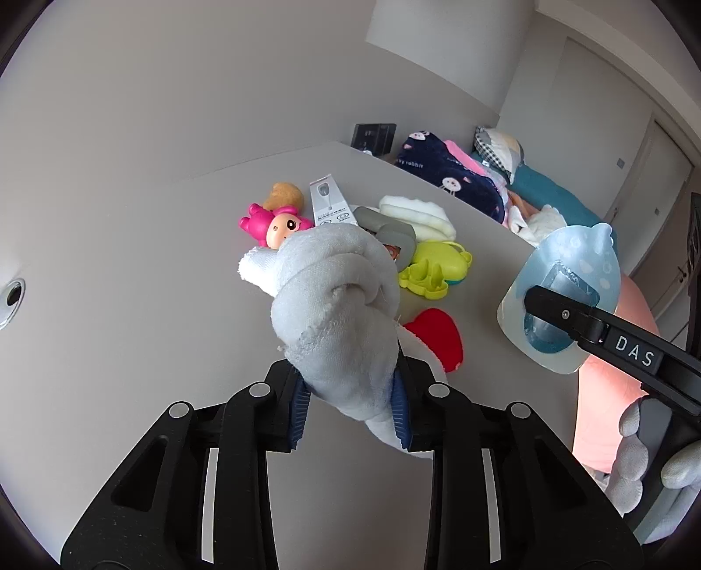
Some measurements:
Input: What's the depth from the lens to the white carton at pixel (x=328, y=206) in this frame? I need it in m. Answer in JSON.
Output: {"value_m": 0.198}
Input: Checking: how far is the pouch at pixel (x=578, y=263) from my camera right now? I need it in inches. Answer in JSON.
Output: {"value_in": 5.1}
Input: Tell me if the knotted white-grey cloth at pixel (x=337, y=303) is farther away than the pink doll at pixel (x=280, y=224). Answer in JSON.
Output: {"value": false}
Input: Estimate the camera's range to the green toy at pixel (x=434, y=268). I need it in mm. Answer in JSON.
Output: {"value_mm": 211}
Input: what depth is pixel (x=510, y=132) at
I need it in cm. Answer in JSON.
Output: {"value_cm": 210.3}
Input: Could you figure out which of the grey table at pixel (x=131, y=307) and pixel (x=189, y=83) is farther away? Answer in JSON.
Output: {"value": "pixel (x=189, y=83)"}
